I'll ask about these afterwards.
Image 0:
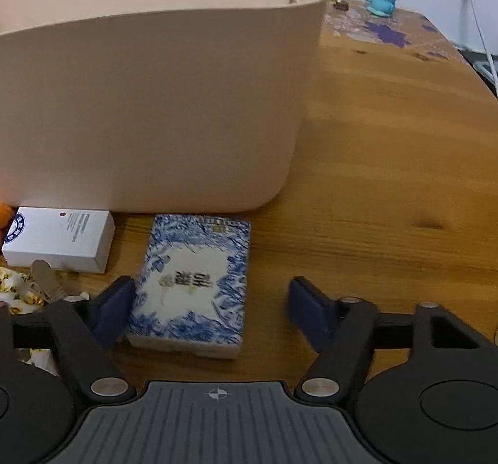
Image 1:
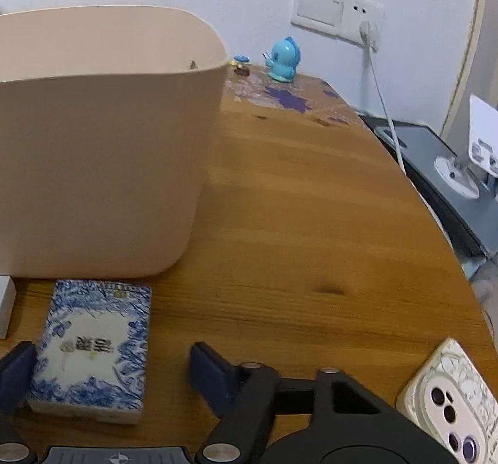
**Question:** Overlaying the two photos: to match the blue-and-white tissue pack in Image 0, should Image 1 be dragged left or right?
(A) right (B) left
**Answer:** A

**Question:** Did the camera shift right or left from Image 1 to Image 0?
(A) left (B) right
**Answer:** A

